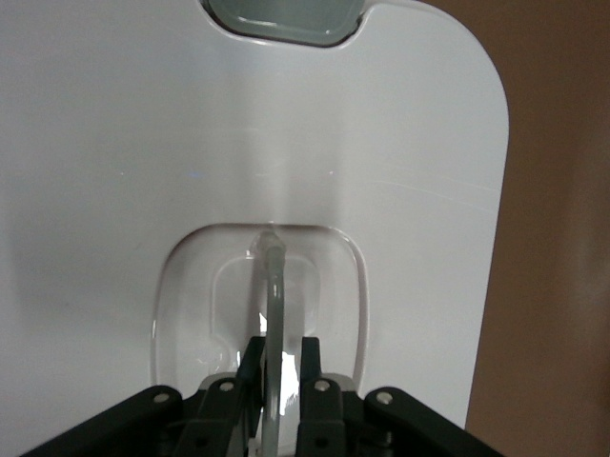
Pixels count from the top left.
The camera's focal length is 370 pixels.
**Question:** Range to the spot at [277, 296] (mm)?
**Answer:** Roughly 160mm from the viewpoint.

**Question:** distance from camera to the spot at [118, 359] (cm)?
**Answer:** It's about 17.3cm away.

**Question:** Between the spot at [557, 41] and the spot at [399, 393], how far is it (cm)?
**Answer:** approx 38.0cm

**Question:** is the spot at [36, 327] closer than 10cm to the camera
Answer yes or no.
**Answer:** no

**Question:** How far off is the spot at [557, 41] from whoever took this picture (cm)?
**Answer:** It's 34.0cm away.

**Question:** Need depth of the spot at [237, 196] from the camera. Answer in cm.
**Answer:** Around 17.8cm.

